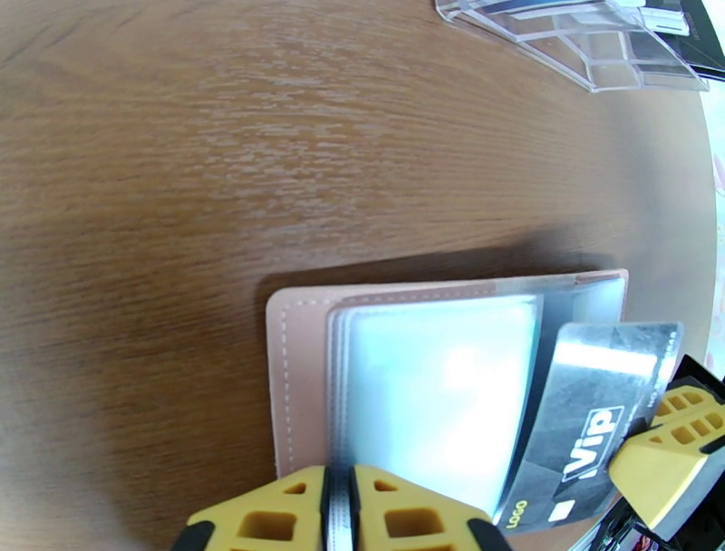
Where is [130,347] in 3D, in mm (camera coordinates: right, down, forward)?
(-46, 13, 70)

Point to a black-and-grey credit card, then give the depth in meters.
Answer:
(594,408), 0.092 meters

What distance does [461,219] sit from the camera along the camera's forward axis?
3.90 inches

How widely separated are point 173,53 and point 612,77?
190mm

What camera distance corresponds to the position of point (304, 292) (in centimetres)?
8.1

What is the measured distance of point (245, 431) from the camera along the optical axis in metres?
0.082

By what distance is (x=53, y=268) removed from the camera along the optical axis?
0.201ft

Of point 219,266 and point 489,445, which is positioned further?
point 489,445

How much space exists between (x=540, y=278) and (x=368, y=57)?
0.247 ft

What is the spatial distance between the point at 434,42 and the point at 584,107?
8.0cm

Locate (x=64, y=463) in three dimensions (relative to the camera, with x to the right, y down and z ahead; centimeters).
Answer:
(-6.8, 4.3, 6.4)

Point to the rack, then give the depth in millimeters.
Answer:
(590, 45), 121 millimeters

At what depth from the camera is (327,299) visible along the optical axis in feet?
0.266

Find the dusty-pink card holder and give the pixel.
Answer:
(297, 362)

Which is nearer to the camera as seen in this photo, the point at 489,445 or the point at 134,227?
the point at 134,227

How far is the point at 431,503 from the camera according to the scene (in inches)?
2.67

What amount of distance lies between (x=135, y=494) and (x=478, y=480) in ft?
0.318

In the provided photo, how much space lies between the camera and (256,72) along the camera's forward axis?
73 millimetres

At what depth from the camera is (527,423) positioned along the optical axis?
100mm
